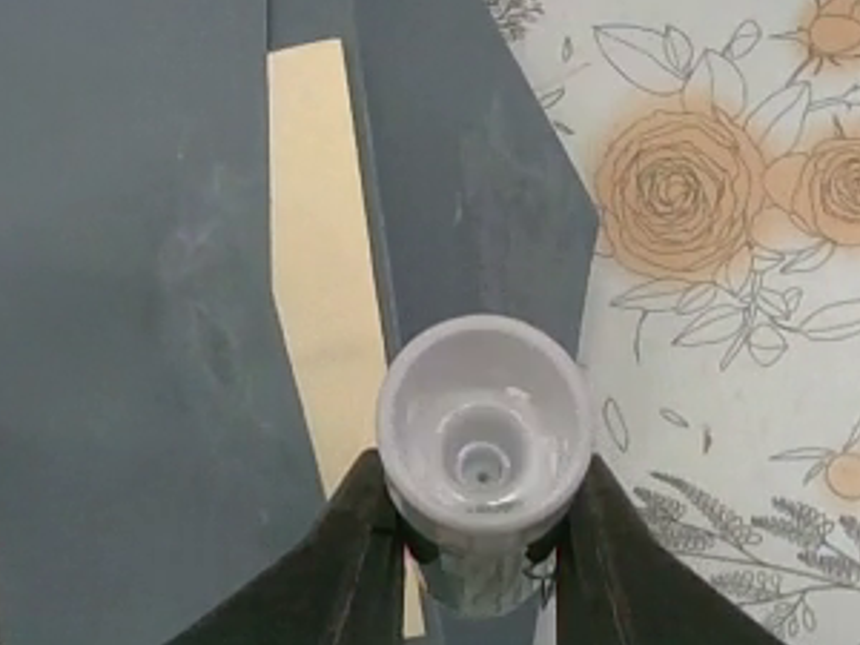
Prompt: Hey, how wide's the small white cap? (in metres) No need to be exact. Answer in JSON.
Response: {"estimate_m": 0.02}

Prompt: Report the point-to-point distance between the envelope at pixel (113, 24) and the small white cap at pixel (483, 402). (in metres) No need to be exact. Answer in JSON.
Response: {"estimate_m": 0.22}

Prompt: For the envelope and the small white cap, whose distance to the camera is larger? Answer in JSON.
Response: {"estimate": "envelope"}

